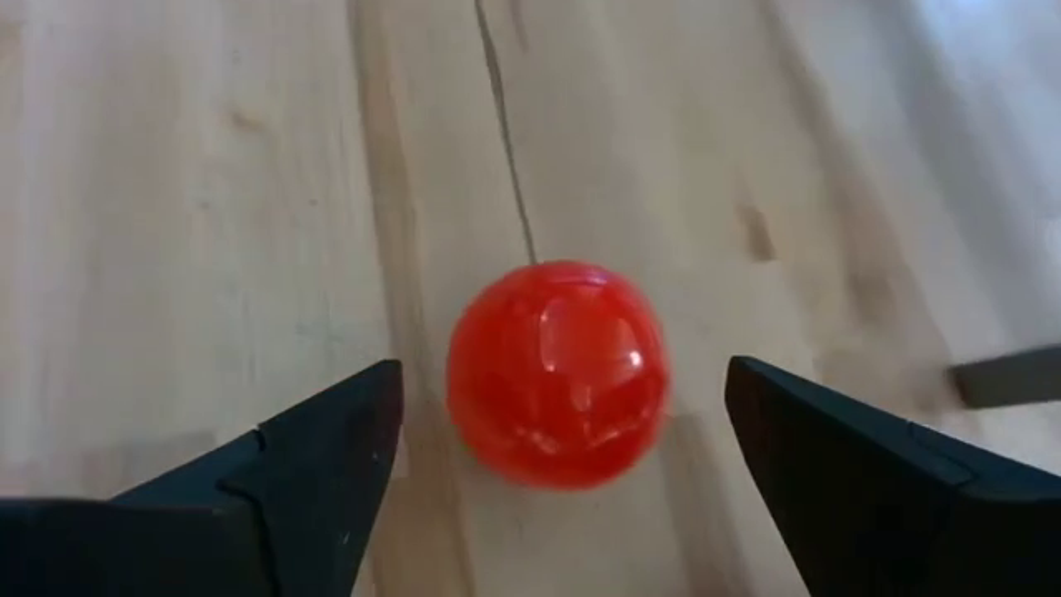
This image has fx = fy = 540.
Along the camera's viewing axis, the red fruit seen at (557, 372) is 0.111 metres out.
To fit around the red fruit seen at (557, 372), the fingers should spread 0.049 metres.
